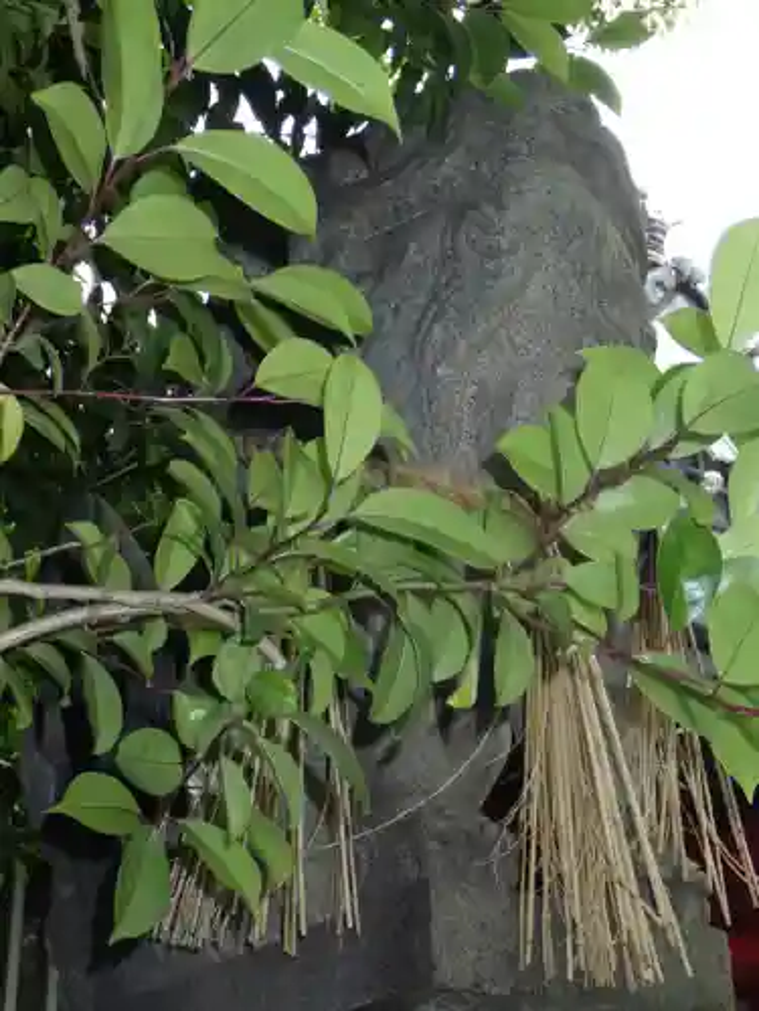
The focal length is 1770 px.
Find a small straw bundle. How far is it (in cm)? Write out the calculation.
Location: (585, 838)
Edge pixels: (549, 644), (610, 983)
Span in pixels = √((610 - 549)² + (983 - 644)²) = 344 px
Physical span ≈ 25.1 cm
Depth = focal length × physical span / span in pixels = 1770 × 25.1 / 344 = 129.1 cm
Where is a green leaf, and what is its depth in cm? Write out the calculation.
Location: (428, 524)
Edge pixels: (365, 500), (500, 553)
Span in pixels = √((500 - 365)² + (553 - 500)²) = 145 px
Physical span ≈ 9.0 cm
Depth = focal length × physical span / span in pixels = 1770 × 9.0 / 145 = 109.9 cm
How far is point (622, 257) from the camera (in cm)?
153.7
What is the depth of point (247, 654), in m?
1.164
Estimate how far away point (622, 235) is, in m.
1.560
